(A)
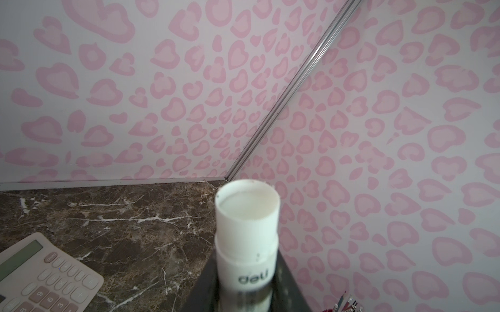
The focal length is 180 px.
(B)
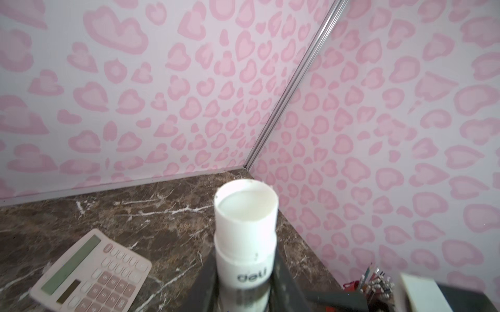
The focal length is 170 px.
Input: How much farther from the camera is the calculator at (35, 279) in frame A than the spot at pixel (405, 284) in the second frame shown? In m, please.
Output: 0.14 m
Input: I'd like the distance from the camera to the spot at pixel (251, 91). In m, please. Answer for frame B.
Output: approximately 0.65 m
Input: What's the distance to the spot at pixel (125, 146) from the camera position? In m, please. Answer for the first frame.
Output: approximately 0.49 m
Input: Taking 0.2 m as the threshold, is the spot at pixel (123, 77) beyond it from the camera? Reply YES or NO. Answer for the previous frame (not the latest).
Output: YES
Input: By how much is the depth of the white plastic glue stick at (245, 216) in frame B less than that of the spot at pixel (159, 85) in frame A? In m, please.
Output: 0.39 m
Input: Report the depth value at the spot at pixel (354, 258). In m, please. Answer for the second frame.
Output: approximately 0.64 m
